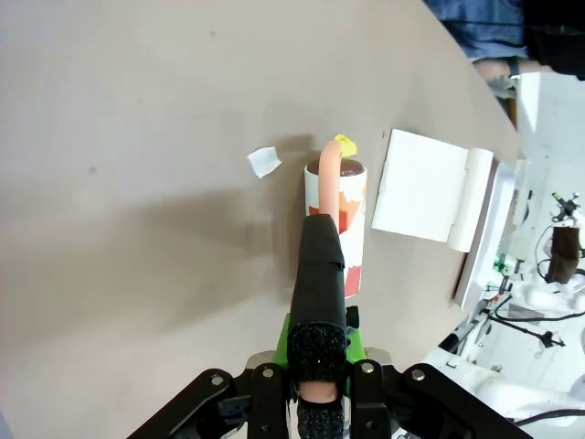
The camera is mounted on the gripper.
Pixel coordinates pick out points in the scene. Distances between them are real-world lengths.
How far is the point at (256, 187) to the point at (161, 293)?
4 in
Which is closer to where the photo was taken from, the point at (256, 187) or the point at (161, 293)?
The point at (161, 293)
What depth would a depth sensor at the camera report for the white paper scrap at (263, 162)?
8 in
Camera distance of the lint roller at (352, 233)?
9 in
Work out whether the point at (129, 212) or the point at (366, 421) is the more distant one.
The point at (129, 212)
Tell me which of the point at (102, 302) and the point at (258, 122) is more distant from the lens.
The point at (258, 122)
